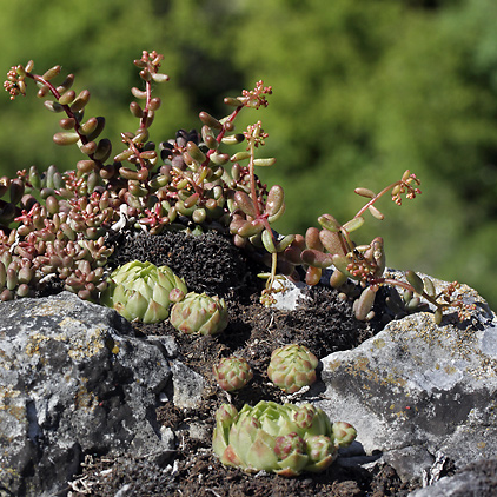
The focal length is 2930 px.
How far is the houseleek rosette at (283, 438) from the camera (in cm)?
91.5
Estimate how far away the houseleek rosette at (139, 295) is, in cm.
97.1
